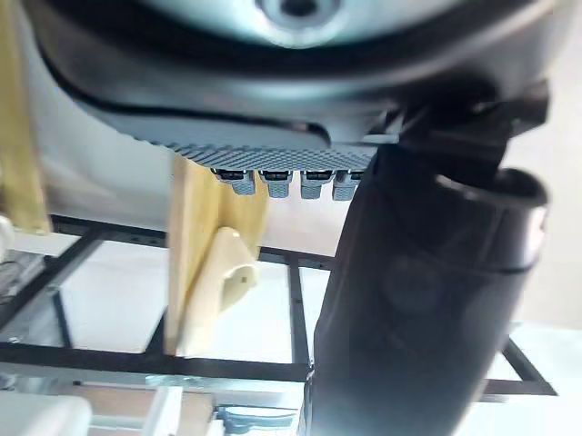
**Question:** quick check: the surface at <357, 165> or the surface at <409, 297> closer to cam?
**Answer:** The surface at <409, 297>.

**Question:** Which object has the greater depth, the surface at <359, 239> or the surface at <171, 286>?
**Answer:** I'd go with the surface at <171, 286>.

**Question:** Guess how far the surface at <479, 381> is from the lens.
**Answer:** Estimated at 1.9 in.

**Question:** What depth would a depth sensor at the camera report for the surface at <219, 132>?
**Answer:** Looks like 2.1 in.

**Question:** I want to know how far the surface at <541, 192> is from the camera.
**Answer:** 1.7 in, roughly.

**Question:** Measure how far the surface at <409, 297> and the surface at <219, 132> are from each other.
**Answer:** About 1.9 in, straight-line.

